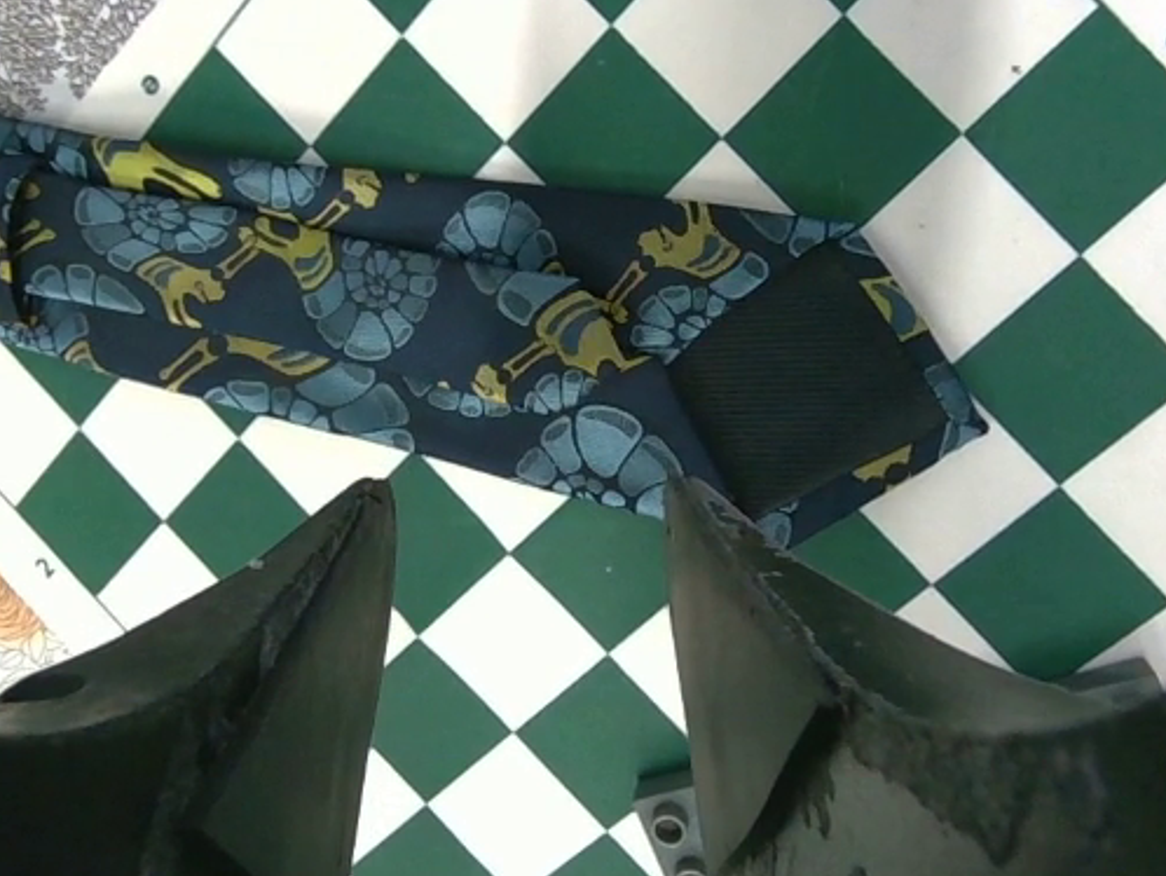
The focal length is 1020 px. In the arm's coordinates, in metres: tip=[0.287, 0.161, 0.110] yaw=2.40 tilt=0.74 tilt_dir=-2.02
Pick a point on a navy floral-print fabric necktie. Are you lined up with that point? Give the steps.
Navy floral-print fabric necktie: pixel (593, 343)
Spot straight below the gripper: (629, 391)
Gap right in the picture ~ -0.009 m
Gap up in the picture ~ 0.011 m
Picture right, in the arm's axes = (cos(yaw), sin(yaw)) = (cos(2.40), sin(2.40)) = (-0.737, 0.675)
Picture up, in the arm's axes = (-sin(yaw), cos(yaw)) = (-0.675, -0.737)
Move = gap right * picture right + gap up * picture up = -0.009 * (-0.737, 0.675) + 0.011 * (-0.675, -0.737) = (-0.001, -0.014) m
Goal = tip + move = (0.287, 0.161) + (-0.001, -0.014) = (0.286, 0.147) m
Length of the move = sqrt((-0.001)**2 + (-0.014)**2) = 0.014 m
Lined up (within 0.02 m)? 0.014 < 0.02, so yes
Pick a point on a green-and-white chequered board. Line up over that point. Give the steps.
Green-and-white chequered board: pixel (848, 12)
Spot straight below the gripper: (629, 391)
Gap right in the picture ~ 0.046 m
Gap up in the picture ~ 0.084 m
Picture right, in the arm's axes = (cos(yaw), sin(yaw)) = (cos(2.40), sin(2.40)) = (-0.737, 0.675)
Picture up, in the arm's axes = (-sin(yaw), cos(yaw)) = (-0.675, -0.737)
Move = gap right * picture right + gap up * picture up = 0.046 * (-0.737, 0.675) + 0.084 * (-0.675, -0.737) = (-0.091, -0.031) m
Goal = tip + move = (0.287, 0.161) + (-0.091, -0.031) = (0.196, 0.130) m
Length of the move = sqrt((-0.091)**2 + (-0.031)**2) = 0.096 m
Already lined up (within 0.02 m)? 0.096 >= 0.02, so no
